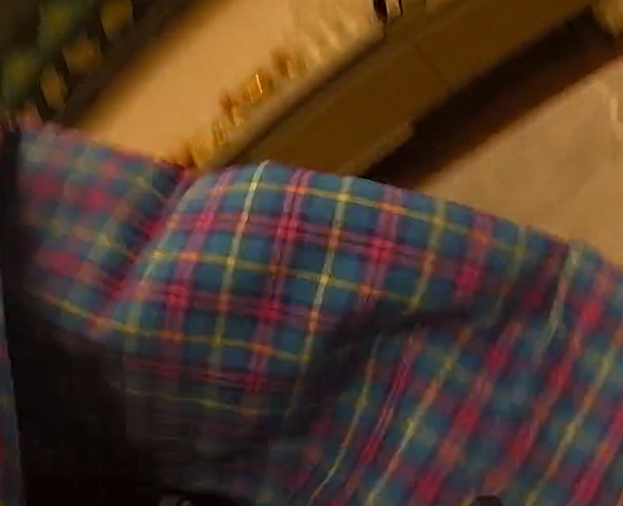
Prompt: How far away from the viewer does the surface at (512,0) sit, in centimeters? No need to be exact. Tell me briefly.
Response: It's about 126 cm away.

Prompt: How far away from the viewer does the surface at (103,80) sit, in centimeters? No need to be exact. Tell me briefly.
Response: It's about 151 cm away.

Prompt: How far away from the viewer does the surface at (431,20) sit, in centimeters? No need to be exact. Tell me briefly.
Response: It's about 130 cm away.

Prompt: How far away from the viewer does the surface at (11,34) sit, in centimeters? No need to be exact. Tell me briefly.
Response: It's about 136 cm away.

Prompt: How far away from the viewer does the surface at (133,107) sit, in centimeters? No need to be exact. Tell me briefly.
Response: It's about 166 cm away.

